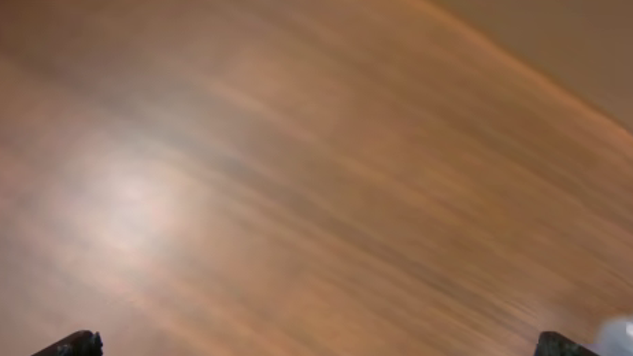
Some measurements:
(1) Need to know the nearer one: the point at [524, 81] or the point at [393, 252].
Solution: The point at [393, 252] is the nearer one.
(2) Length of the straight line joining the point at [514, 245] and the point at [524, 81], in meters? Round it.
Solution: About 0.16 meters, straight-line.
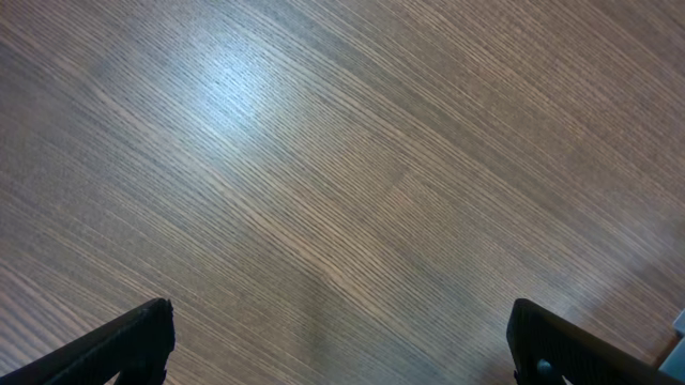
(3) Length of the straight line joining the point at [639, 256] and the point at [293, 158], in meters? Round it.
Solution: About 0.27 meters, straight-line.
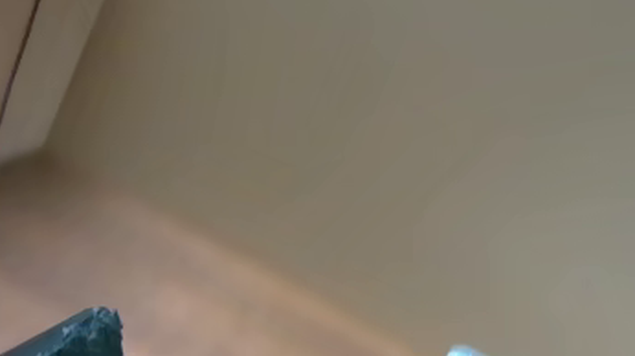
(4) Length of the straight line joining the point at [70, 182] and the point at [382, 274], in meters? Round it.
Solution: About 0.51 meters, straight-line.
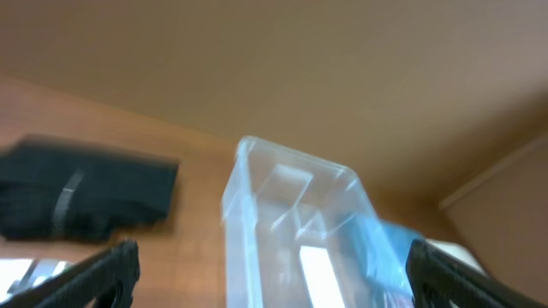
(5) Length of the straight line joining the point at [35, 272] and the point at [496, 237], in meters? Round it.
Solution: About 1.10 meters, straight-line.
